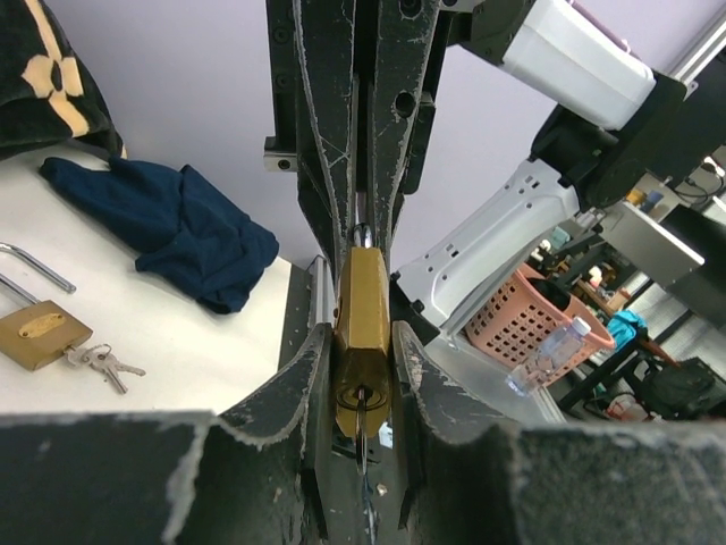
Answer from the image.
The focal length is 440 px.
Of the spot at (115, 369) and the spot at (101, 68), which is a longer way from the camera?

spot at (101, 68)

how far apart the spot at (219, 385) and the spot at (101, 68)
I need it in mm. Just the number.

497

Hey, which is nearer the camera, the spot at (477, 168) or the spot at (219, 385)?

spot at (219, 385)

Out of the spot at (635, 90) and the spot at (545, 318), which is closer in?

spot at (635, 90)

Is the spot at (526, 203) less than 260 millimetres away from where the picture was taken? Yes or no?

no

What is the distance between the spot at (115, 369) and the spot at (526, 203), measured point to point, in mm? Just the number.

398

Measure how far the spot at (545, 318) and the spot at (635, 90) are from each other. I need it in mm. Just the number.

547

